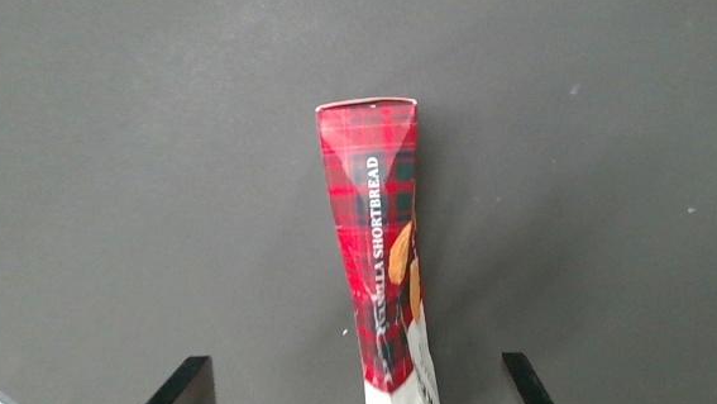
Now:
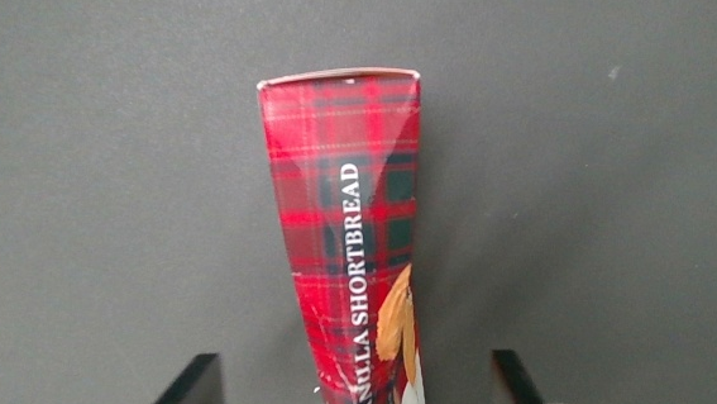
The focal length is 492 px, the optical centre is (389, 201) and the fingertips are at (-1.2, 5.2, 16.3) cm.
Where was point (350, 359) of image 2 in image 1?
[371, 278]
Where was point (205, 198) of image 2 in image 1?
[264, 185]
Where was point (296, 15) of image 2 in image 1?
[332, 49]
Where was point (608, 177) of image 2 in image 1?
[572, 170]
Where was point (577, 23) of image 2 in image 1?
[545, 52]
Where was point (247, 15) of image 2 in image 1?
[296, 49]
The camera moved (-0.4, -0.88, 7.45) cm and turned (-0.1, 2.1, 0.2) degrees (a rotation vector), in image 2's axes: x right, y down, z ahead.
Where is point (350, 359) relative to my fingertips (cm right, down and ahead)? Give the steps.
Match in image 1: (371, 278)
Lens distortion: small
Without the rotation = (371, 278) rotated by (0.1, -2.1, -0.2) degrees = (353, 277)
Disparity in y = 277 − 359 = -82 px
Pixels from centre = 277 − 201 = 76 px
Depth = (focal length × move down − pixels from centre × move ahead) / disparity = (492 × (-0.88) − 76 × 7.45) / (-82) = (-432.96 − 566.2) / (-82) = -999.16 / (-82) = 12.2 cm
Right of the camera = (x − centre x) × depth / focal length = (350 − 389) × 12.2 / 492 = -1.0 cm
Down from the camera = (y − centre y) × depth / focal length = (359 − 201) × 12.2 / 492 = 3.9 cm
Offset = (right, down, depth) − fingertips = (-1.0, 3.9, 12.2) − (-1.2, 5.2, 16.3) = (0.2, -1.3, -4.1) cm
Between the fingers? no
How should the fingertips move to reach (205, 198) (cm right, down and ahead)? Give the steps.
Match in image 1: (264, 185)
Lens distortion: small
Without the rotation = (264, 185) rotated by (0.1, -2.1, -0.2) degrees = (245, 184)
Disparity in x = 245 − 205 = 40 px
Pixels from centre = 245 − 389 = -144 px
Depth = (focal length × move right − pixels from centre × move ahead) / disparity = (492 × (-0.4) − (-144) × 7.45) / 40 = (-196.8 − (-1072.8)) / 40 = 876 / 40 = 21.9 cm
Right of the camera = (x − centre x) × depth / focal length = (205 − 389) × 21.9 / 492 = -8.2 cm
Down from the camera = (y − centre y) × depth / focal length = (198 − 201) × 21.9 / 492 = -0.1 cm
Offset = (right, down, depth) − fingertips = (-8.2, -0.1, 21.9) − (-1.2, 5.2, 16.3) = (-7.0, -5.3, 5.6) cm
Between the fingers? no
